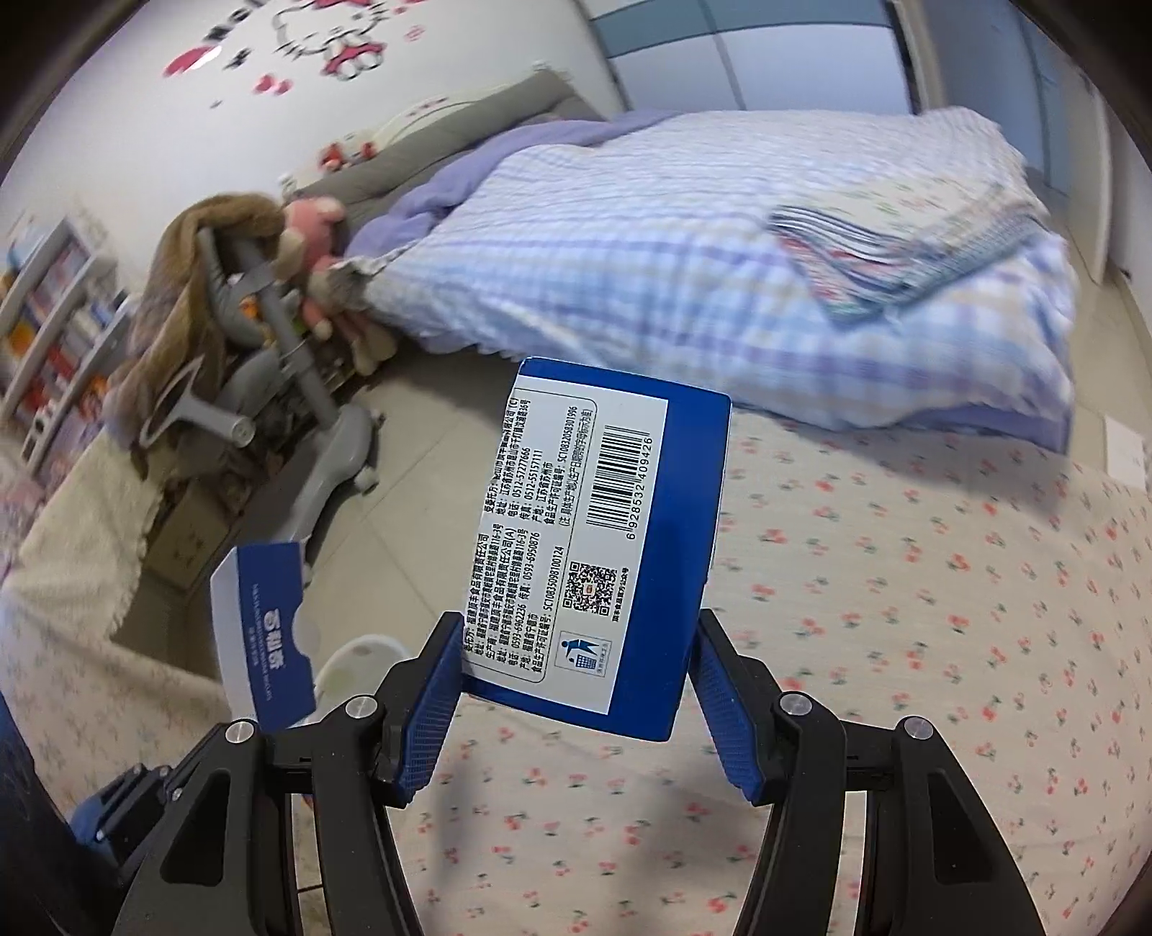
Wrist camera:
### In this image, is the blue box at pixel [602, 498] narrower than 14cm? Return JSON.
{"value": true}

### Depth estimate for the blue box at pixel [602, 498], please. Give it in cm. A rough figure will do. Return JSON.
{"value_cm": 11}

